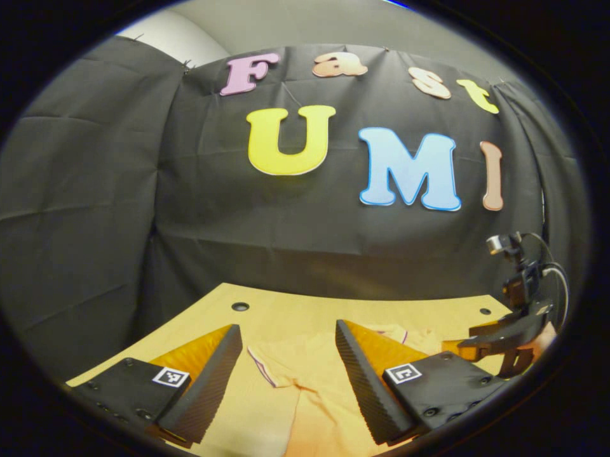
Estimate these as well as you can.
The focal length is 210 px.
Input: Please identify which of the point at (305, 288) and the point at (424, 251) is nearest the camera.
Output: the point at (424, 251)
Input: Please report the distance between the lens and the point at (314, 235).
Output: 73.3 centimeters
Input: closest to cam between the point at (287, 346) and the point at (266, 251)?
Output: the point at (287, 346)
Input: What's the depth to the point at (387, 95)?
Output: 69.1 centimeters
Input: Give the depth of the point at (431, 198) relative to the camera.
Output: 64.2 centimeters
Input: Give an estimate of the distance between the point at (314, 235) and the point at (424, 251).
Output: 41.0 centimeters
